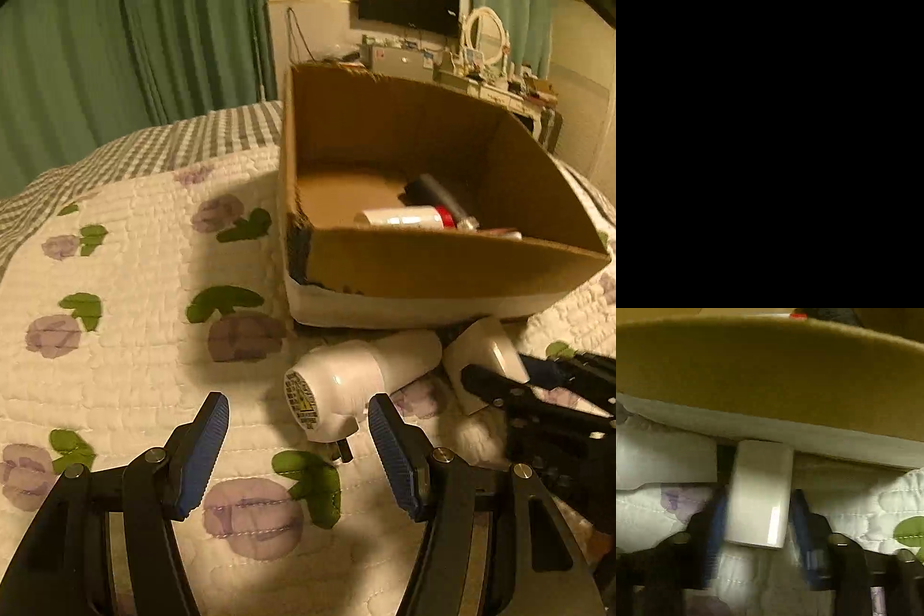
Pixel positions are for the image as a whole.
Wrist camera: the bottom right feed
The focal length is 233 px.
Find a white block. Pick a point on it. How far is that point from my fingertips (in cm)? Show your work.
Where the fingertips would meet: at (760, 498), depth ≈ 12.9 cm
White block: at (759, 505), depth ≈ 9.9 cm
Ahead = object depth − fingertip depth = 9.9 − 12.9 = -3.0 cm
Right of the fingertips ≈ -0.1 cm
Down from the fingertips ≈ -0.6 cm
Straight-line distance = √(ahead² + right² + down²) = √((-3.0)² + (-0.1)² + (-0.6)²) = 3.1 cm
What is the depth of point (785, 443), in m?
0.112
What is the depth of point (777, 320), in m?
0.045
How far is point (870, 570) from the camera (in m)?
0.063
